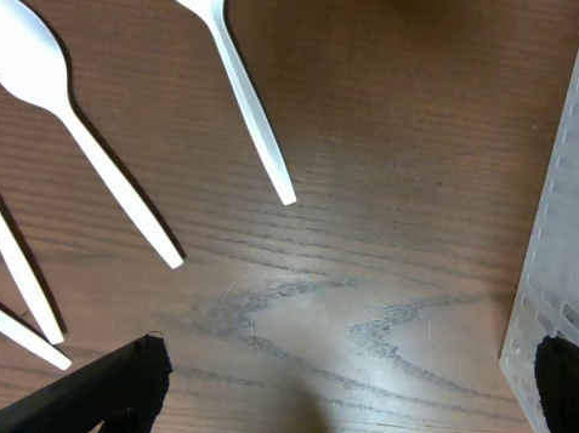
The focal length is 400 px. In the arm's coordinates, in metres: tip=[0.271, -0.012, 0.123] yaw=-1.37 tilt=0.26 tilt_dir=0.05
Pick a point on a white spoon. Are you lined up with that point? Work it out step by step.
White spoon: at (270, 159)
Spot straight below the gripper: (336, 232)
Gap right in the image ≈ -0.037 m
Gap up in the image ≈ 0.041 m
Image right, in the arm's axes = (cos(yaw), sin(yaw)) = (cos(-1.37), sin(-1.37)) = (0.199, -0.980)
Image up, in the arm's axes = (-sin(yaw), cos(yaw)) = (0.980, 0.199)
Move = gap right · image right + gap up · image up = -0.037 · (0.199, -0.980) + 0.041 · (0.980, 0.199) = (0.033, 0.044) m
Goal = tip + move = (0.271, -0.012) + (0.033, 0.044) = (0.304, 0.032) m
Distance to move = √(0.033² + 0.044²) = 0.055 m
Lined up (within 0.02 m)? 0.055 ≥ 0.02, so no
